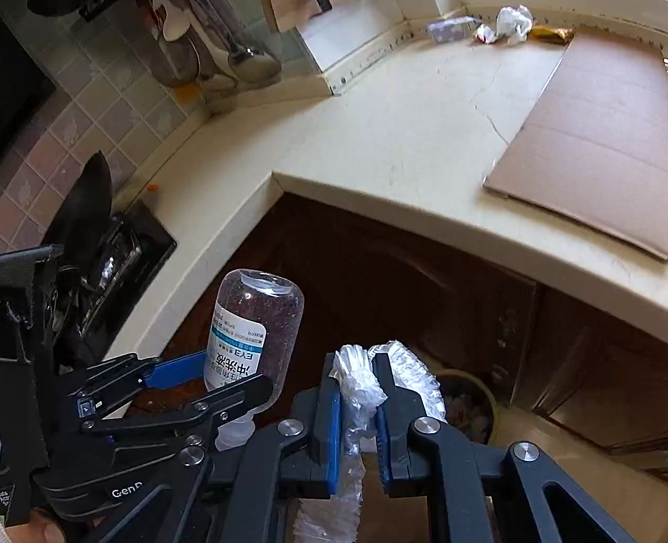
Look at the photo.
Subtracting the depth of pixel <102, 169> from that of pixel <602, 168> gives -27.7 cm.
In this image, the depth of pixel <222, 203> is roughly 46.2 cm.
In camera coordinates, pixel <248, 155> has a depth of 51.8 cm.
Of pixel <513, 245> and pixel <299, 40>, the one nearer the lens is pixel <513, 245>.
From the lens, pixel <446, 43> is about 47.4 cm away.
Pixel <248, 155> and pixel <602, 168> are 50.6 cm apart.
